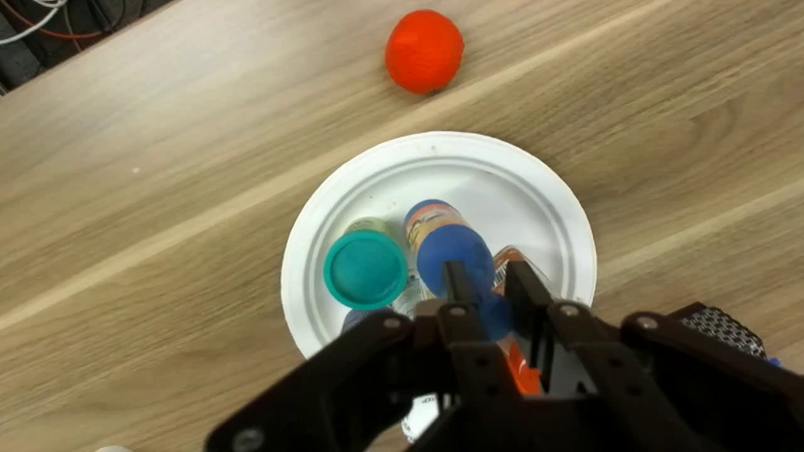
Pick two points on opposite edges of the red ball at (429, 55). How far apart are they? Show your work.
Actual size: about 4.3 cm
Edge pixels: (391, 33), (457, 71)
Size in pixels = sqrt((457 - 391)^2 + (71 - 33)^2) = 76 px
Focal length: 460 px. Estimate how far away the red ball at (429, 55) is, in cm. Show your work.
Depth = focal length * actual size / size in pixels = 460 * 4.3 / 76 = 26.0 cm
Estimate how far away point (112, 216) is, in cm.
31.7
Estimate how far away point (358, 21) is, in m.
0.283
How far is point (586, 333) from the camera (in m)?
0.117
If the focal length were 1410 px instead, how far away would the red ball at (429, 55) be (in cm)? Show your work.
Depth = focal length * actual size / size in pixels = 1410 * 4.3 / 76 = 79.8 cm
